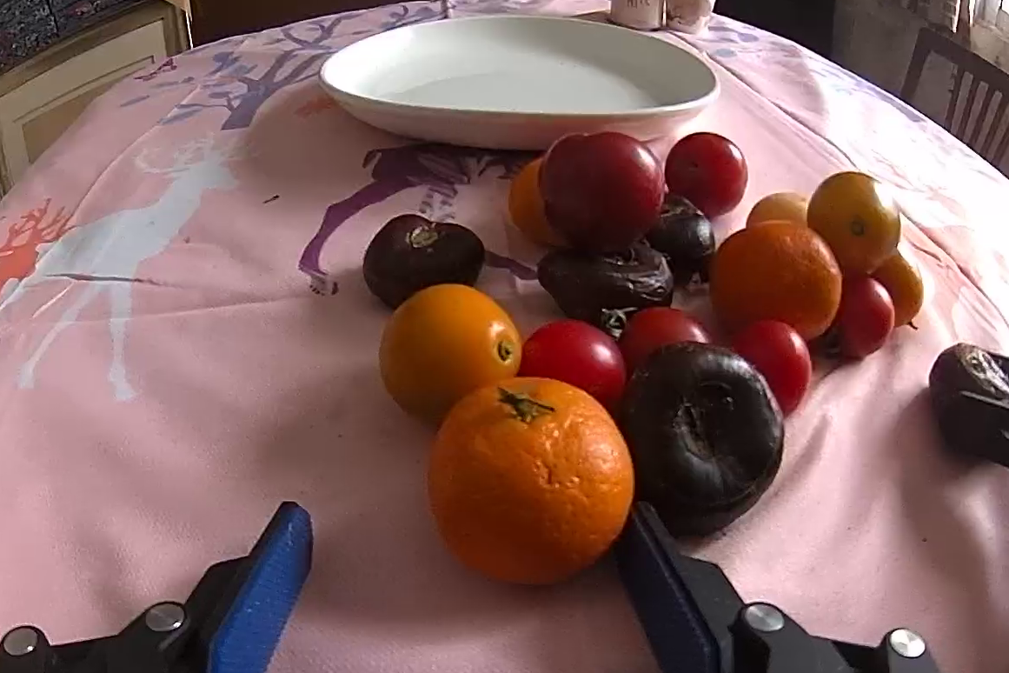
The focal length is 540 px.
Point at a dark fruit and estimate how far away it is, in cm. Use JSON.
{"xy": [414, 253], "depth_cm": 17.7}
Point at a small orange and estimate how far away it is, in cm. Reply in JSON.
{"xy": [530, 473], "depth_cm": 9.8}
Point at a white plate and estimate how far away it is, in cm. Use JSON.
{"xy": [472, 81], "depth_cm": 33.8}
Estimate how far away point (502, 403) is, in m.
0.107
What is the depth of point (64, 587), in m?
0.110
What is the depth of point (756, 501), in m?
0.113
